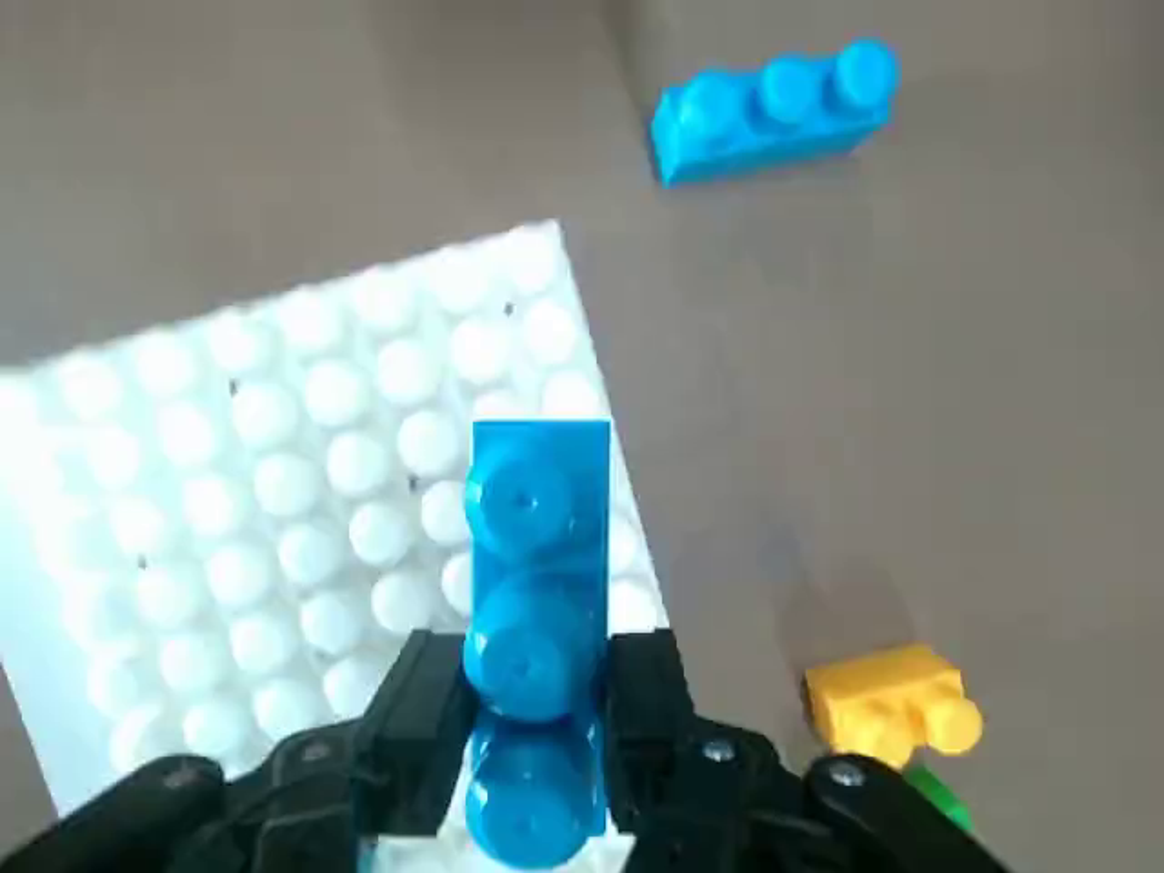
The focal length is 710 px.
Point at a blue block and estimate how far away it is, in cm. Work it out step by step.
Position in the image: (537, 582)
Edges: (534, 721), (538, 423)
Size in the image = sqrt((538 - 534)**2 + (721 - 423)**2) = 298 px
Actual size ~ 5.5 cm
Depth = focal length * actual size / size in the image = 710 * 5.5 / 298 = 13.1 cm
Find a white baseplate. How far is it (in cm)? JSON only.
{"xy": [275, 473], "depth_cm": 29.7}
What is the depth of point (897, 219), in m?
0.34
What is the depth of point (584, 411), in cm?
30.0
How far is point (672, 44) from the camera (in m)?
0.33
